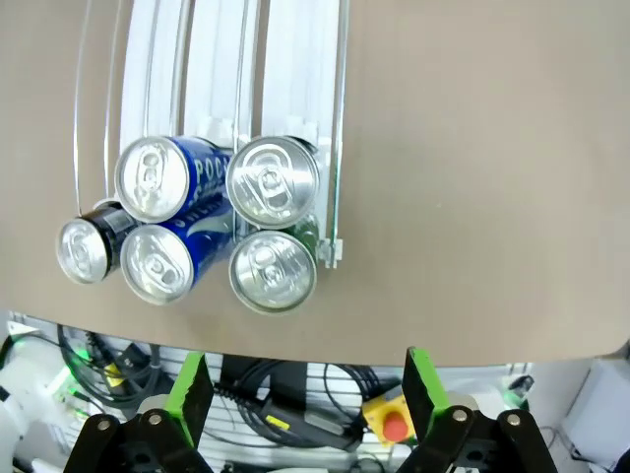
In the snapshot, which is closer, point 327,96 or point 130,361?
point 327,96

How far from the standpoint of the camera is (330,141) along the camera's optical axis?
31.6 cm

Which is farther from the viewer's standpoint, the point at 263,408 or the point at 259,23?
the point at 263,408

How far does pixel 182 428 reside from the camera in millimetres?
97

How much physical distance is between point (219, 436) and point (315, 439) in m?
0.20

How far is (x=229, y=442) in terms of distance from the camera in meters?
0.61

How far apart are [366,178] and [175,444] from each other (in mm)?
289

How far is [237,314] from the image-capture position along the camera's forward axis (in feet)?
1.23

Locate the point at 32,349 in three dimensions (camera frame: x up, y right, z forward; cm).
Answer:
(-20.0, -55.2, 52.1)

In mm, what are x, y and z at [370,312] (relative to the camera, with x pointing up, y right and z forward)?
(-69, 57, 368)

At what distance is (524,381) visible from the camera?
53.7 cm

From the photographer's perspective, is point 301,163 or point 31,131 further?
point 31,131

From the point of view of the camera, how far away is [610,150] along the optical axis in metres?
0.31

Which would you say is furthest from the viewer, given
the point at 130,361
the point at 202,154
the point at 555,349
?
the point at 130,361

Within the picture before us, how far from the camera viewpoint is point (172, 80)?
11.95 inches

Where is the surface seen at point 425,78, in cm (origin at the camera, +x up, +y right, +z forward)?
(15.9, 10.3, 30.4)

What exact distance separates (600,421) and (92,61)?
2183 mm

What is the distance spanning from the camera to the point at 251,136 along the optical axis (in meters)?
0.32

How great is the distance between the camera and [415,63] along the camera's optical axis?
30.0 centimetres

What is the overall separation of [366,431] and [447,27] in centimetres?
60.8

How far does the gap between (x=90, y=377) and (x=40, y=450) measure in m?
0.49

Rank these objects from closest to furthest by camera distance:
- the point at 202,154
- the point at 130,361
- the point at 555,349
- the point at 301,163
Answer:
the point at 301,163 → the point at 202,154 → the point at 555,349 → the point at 130,361

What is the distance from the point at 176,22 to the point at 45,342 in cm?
62.6
